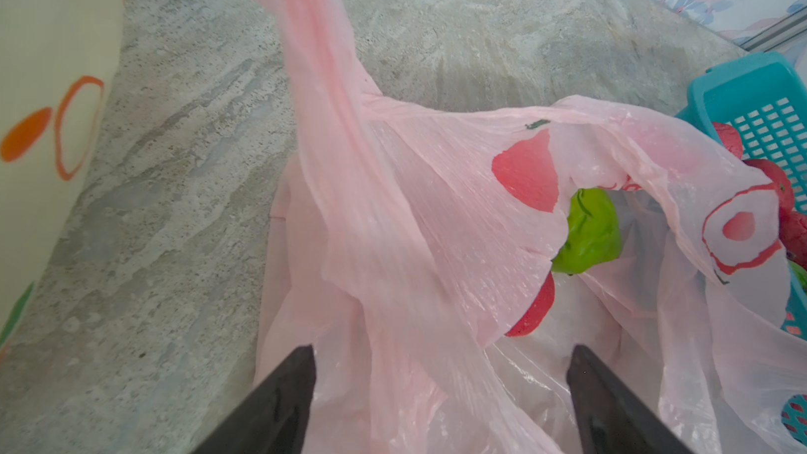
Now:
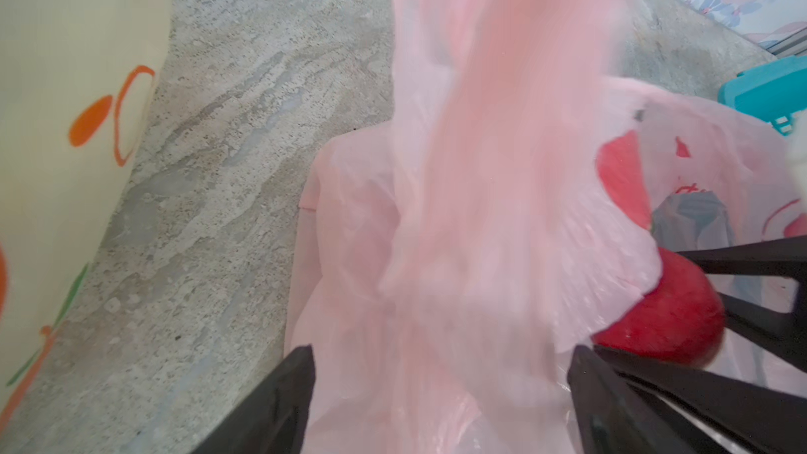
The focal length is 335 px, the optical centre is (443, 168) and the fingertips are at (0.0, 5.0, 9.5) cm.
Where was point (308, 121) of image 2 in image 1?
[279, 128]
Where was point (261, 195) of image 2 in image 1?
[230, 205]
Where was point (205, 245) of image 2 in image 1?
[170, 258]
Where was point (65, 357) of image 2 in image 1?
[18, 381]
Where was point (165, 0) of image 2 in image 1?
[113, 9]
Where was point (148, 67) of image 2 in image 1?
[96, 78]
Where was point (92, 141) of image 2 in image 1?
[28, 156]
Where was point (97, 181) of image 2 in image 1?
[38, 196]
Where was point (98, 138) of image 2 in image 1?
[35, 152]
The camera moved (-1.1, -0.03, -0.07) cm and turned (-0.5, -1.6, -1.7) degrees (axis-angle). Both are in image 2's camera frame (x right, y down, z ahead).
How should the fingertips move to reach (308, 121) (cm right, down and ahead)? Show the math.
Same point in image 1: (279, 128)
Lens distortion: small, but non-square pixels can throw off triangulation
Depth by eye: about 22.0 cm
Right of the camera: about -8.9 cm
Down from the camera: about -2.9 cm
From the fingertips = (right, down, depth) - fingertips = (-8.9, -2.9, 22.0) - (0.0, 5.0, 9.5) = (-8.9, -7.9, 12.5) cm
Is that point where the fingertips would close? no
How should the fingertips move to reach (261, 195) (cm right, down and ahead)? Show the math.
Same point in image 1: (230, 205)
Lens distortion: small
Without the rotation = (230, 205) rotated by (0.5, 1.6, 1.7) degrees = (242, 195)
Disparity in x = 242 - 261 = -19 px
Pixels from centre = 242 - 443 = -201 px
Depth = (focal length * move right - pixels from centre * move ahead) / disparity = (335 * (-1.1) - (-201) * (-0.07)) / (-19) = (-368.5 - 14.07) / (-19) = -382.57 / (-19) = 20.1 cm
Right of the camera = (x - centre x) * depth / focal length = (261 - 443) * 20.1 / 335 = -10.9 cm
Down from the camera = (y - centre y) * depth / focal length = (195 - 168) * 20.1 / 335 = 1.6 cm
From the fingertips = (right, down, depth) - fingertips = (-10.9, 1.6, 20.1) - (0.0, 5.0, 9.5) = (-10.9, -3.4, 10.6) cm
Is that point where the fingertips would close? no
